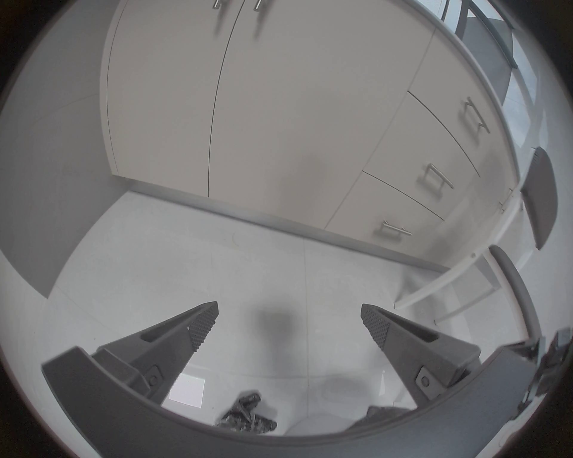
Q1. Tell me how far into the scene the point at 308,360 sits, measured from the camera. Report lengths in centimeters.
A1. 31.0 centimeters.

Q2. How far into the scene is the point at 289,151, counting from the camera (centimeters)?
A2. 33.3 centimeters.

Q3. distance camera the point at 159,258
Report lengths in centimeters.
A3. 35.8 centimeters.

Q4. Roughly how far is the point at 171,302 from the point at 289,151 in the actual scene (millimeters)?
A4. 460 millimeters.

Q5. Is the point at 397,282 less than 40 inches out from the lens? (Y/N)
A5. Y.

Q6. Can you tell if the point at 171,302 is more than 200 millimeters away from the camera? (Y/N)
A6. Y.

